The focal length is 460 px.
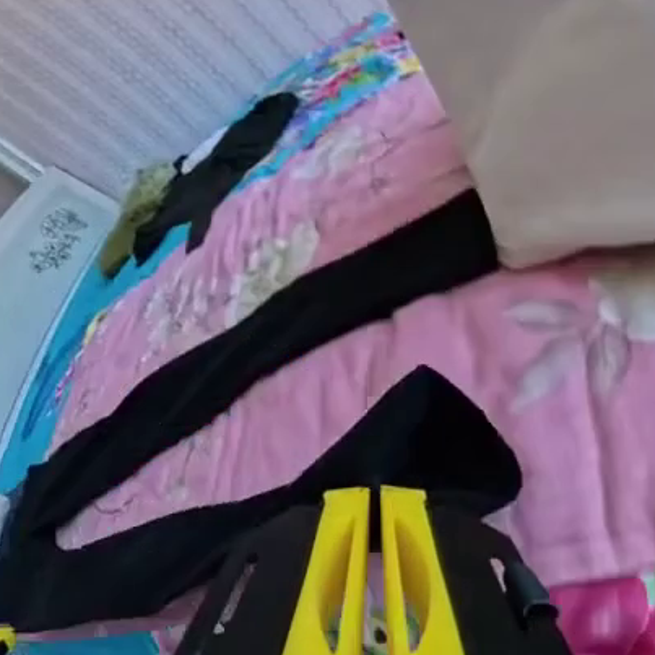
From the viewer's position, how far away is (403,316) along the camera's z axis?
1.248 ft

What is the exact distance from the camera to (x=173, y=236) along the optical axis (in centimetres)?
122.4

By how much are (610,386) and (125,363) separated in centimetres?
83.1

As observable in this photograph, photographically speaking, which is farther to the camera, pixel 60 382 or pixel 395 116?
pixel 60 382

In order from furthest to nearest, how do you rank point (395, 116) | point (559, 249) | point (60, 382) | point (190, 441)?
point (60, 382) → point (395, 116) → point (190, 441) → point (559, 249)

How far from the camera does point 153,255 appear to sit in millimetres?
1251

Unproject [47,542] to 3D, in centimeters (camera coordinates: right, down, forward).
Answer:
(-50.8, 33.2, 66.4)

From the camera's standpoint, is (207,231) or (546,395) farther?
(207,231)

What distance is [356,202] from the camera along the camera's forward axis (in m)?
0.59

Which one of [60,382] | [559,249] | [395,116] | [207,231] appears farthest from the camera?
[60,382]

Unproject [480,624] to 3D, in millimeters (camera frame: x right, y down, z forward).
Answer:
(27, 50, 64)

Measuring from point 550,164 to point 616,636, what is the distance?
0.29 m

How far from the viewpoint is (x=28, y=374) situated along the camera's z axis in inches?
61.80

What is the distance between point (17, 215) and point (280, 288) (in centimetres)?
189.0

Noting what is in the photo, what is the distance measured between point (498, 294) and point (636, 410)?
14.2 cm

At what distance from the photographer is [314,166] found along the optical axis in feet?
2.51

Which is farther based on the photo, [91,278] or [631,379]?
[91,278]

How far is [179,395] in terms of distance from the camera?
57.1 cm

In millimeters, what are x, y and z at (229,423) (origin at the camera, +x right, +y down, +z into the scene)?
(-105, 98, 477)

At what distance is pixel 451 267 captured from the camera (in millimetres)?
375

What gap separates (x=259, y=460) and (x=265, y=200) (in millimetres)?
548

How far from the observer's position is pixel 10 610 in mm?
641

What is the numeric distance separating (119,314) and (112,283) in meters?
0.42
